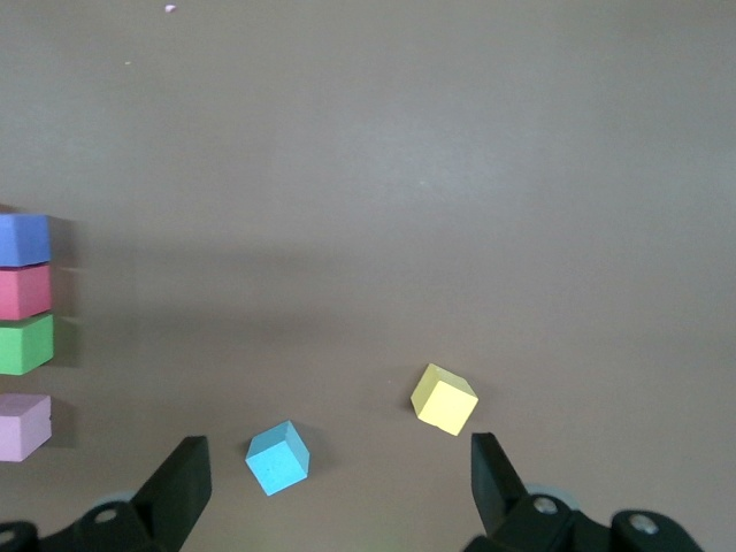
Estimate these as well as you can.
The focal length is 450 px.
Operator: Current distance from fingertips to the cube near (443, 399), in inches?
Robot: 16.6 inches
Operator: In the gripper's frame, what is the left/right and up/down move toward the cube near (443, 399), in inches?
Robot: right: 4.2 inches / down: 5.5 inches
